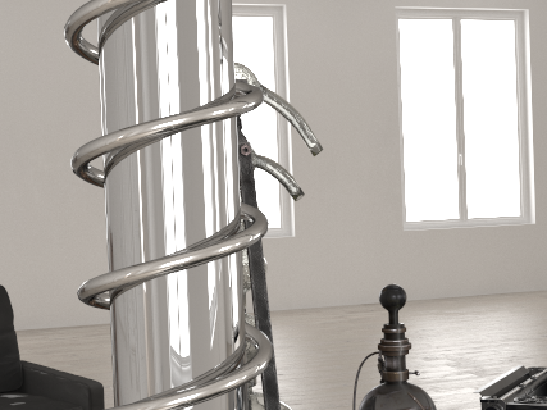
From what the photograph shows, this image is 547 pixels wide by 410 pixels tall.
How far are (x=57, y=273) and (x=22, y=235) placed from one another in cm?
54

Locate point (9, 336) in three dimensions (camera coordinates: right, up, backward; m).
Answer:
(-1.21, -0.60, -5.22)

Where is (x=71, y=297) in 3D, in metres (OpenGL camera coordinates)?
(-2.14, -0.99, -12.09)

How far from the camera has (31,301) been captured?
12.0 meters

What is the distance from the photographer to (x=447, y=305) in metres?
12.5

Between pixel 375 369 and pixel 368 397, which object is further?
pixel 375 369

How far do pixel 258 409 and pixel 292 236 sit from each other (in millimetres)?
11519

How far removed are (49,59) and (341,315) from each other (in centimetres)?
409

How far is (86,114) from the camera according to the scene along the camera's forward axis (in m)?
12.1

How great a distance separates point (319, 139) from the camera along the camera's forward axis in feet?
42.5

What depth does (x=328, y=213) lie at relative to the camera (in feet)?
42.6

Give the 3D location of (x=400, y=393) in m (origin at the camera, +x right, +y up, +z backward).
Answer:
(0.18, -0.27, -1.59)

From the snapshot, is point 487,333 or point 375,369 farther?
point 487,333

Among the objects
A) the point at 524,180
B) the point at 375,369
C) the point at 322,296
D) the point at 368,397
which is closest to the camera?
the point at 368,397

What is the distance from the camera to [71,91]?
12098 millimetres

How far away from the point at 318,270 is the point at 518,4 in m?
4.12

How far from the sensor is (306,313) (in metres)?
12.4

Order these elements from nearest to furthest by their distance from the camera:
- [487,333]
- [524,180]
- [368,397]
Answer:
[368,397] < [487,333] < [524,180]

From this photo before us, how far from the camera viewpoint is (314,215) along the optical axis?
12.9 meters

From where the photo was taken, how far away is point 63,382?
4.83 meters

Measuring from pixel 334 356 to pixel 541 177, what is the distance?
5.78 m

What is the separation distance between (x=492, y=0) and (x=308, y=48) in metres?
2.46
